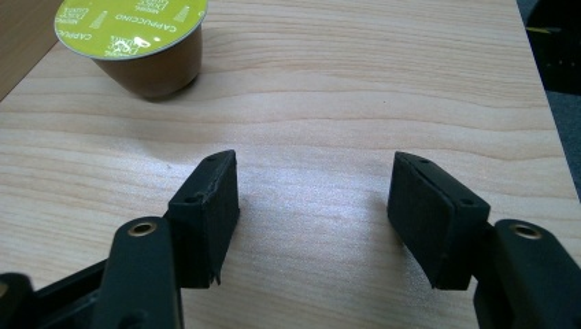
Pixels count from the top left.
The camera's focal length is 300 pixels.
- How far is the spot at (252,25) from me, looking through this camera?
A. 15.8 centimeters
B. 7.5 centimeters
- A. 15.8 centimeters
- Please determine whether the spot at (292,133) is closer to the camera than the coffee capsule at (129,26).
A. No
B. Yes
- A. No
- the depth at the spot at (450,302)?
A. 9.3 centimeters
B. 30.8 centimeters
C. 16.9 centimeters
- A. 9.3 centimeters
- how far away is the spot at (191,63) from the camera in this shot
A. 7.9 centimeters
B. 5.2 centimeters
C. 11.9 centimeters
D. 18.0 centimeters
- C. 11.9 centimeters
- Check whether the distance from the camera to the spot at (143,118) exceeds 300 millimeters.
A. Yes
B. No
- B. No
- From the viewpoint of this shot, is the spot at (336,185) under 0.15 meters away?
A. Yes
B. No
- A. Yes
